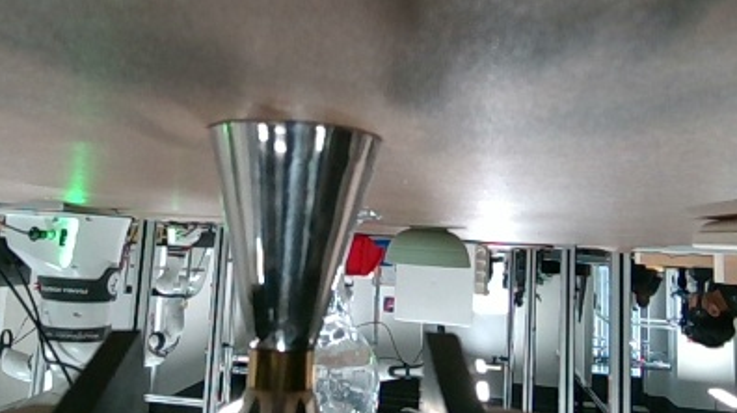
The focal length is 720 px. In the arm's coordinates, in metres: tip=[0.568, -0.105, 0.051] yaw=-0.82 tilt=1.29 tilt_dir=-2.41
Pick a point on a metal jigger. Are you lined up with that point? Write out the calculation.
Metal jigger: pixel (293, 175)
Where the gripper would land, going straight down: (290, 200)
Gap right in the picture ~ 0.001 m
Gap up in the picture ~ 0.022 m
Picture right, in the arm's axes = (cos(yaw), sin(yaw)) = (cos(-0.82), sin(-0.82)) = (0.682, -0.731)
Picture up, in the arm's axes = (-sin(yaw), cos(yaw)) = (0.731, 0.682)
Move = gap right * picture right + gap up * picture up = 0.001 * (0.682, -0.731) + 0.022 * (0.731, 0.682) = (0.017, 0.014) m
Goal = tip + move = (0.568, -0.105) + (0.017, 0.014) = (0.585, -0.091) m
Length of the move = sqrt(0.017**2 + 0.014**2) = 0.022 m
Lined up (within 0.02 m)? 0.022 >= 0.02, so no
